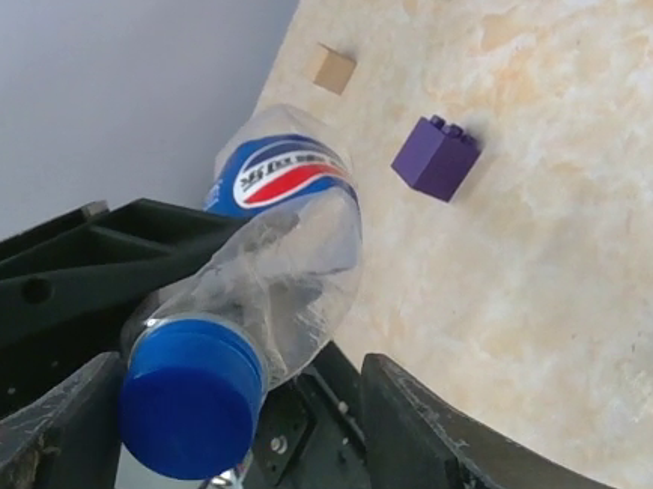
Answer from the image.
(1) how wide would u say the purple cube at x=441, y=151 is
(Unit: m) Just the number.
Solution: 0.042
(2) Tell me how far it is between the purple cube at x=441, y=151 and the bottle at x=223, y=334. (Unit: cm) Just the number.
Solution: 29.6
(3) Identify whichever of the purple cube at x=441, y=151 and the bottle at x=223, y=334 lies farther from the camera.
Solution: purple cube
